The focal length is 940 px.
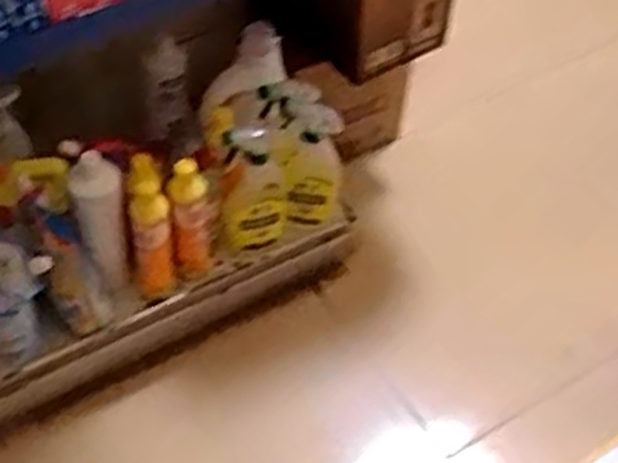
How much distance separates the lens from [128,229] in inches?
53.58

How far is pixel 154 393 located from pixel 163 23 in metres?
0.649

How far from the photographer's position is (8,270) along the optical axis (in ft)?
4.146

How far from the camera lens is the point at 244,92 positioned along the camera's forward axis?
1.445m

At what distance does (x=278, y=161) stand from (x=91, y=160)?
0.301 m

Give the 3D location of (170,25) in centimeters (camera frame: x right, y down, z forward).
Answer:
(-20.6, -30.7, 138.2)

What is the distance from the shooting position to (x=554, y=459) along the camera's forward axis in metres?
2.008

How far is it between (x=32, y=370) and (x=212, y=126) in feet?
1.494

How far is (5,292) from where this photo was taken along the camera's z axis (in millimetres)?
1276

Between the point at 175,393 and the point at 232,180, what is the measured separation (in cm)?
45.6

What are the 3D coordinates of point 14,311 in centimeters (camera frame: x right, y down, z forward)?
(-41.5, 11.3, 128.9)

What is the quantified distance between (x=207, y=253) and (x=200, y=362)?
0.291m

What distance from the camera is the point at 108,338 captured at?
1466mm

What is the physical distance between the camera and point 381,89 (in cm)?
166.6

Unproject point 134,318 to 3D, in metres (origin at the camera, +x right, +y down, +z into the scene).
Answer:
(-0.282, 0.139, 1.488)

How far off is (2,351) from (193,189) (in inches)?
14.50

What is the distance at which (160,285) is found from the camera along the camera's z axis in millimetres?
1459

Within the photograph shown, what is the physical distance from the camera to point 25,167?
4.277 feet

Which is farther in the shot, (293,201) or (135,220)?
(293,201)
